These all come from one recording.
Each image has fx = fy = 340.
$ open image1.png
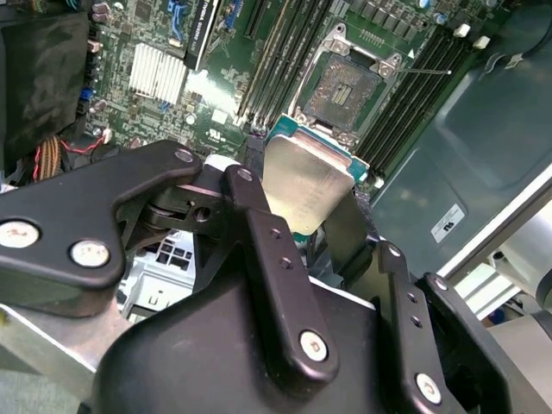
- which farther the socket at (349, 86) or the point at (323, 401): the socket at (349, 86)
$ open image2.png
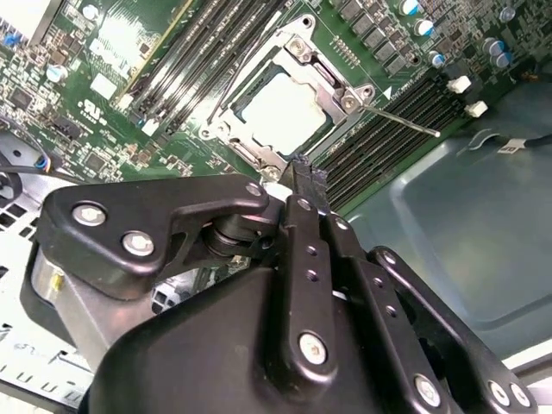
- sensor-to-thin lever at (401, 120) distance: 0.217 m
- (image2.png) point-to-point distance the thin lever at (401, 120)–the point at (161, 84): 0.153 m
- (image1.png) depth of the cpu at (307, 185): 0.148 m
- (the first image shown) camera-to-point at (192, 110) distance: 0.326 m
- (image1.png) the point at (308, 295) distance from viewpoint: 0.072 m
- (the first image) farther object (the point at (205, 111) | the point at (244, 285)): the point at (205, 111)
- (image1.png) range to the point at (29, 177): 0.306 m
